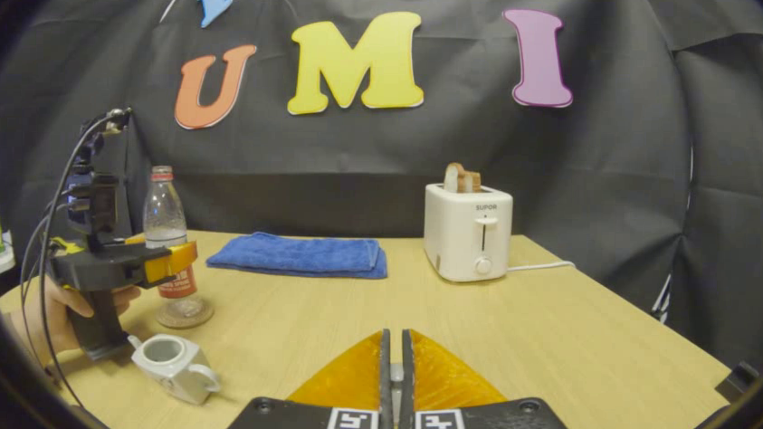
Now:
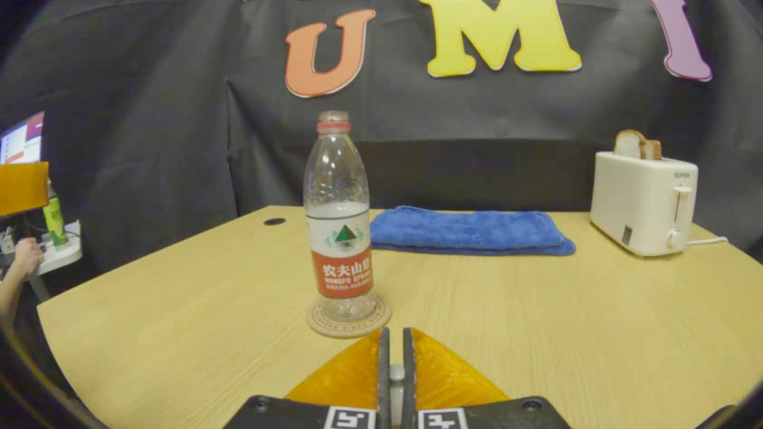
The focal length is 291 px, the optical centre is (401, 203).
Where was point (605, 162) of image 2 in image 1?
[430, 194]
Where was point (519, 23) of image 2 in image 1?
[372, 61]
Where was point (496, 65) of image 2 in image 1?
[345, 103]
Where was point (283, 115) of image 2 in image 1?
[169, 144]
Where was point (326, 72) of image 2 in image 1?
[207, 106]
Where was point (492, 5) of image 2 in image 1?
[352, 44]
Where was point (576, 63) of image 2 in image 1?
[418, 99]
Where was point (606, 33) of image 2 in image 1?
[456, 66]
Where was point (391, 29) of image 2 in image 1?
[266, 66]
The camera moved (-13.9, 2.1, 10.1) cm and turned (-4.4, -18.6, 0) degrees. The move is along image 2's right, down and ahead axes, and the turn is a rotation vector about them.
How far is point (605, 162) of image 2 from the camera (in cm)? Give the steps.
In image 1: (430, 194)
Lens distortion: too large to triangulate
Depth ≈ 44.8 cm
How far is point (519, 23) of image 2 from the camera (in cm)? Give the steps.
In image 1: (372, 61)
Lens distortion: too large to triangulate
Depth ≈ 52.3 cm
